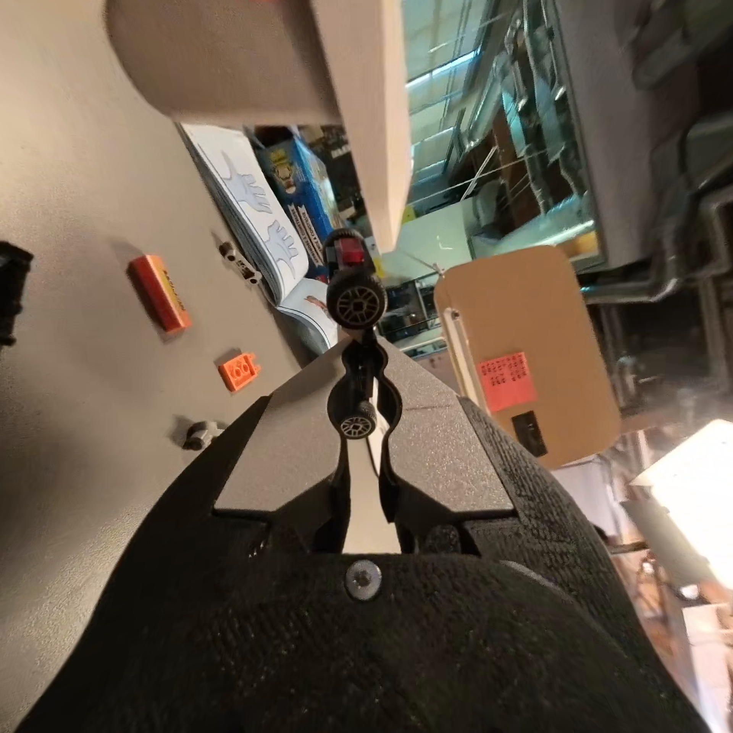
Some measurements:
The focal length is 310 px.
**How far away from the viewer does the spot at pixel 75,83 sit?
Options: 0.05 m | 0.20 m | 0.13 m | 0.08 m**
0.13 m

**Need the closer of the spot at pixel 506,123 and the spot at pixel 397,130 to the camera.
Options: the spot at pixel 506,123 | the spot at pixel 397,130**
the spot at pixel 397,130

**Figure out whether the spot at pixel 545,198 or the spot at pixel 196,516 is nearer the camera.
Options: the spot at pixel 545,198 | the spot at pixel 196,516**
the spot at pixel 196,516

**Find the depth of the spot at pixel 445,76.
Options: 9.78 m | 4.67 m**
4.67 m

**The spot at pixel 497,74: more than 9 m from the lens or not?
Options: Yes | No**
No

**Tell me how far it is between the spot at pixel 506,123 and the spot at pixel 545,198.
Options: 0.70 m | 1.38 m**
1.38 m

